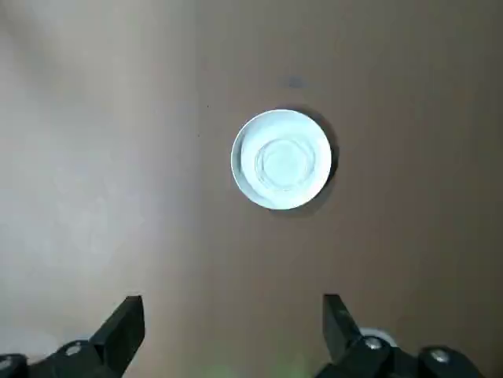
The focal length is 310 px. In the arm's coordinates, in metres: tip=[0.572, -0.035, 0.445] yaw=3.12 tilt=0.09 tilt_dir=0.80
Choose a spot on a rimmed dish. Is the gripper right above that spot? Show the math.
Rimmed dish: at (281, 159)
Where the gripper would land: (262, 178)
Offset right in the image ≈ 0.037 m
Offset up in the image ≈ 0.036 m
Image right, in the arm's axes = (cos(yaw), sin(yaw)) = (cos(3.12), sin(3.12)) = (-1.000, 0.022)
Image up, in the arm's axes = (-sin(yaw), cos(yaw)) = (-0.022, -1.000)
Move = offset right · image right + offset up · image up = 0.037 · (-1.000, 0.022) + 0.036 · (-0.022, -1.000) = (-0.038, -0.035) m
Target = tip + move = (0.572, -0.035) + (-0.038, -0.035) = (0.534, -0.070) m
Distance to move = √((-0.038)² + (-0.035)²) = 0.052 m
Lined up (within 0.02 m)? 0.052 ≥ 0.02, so no
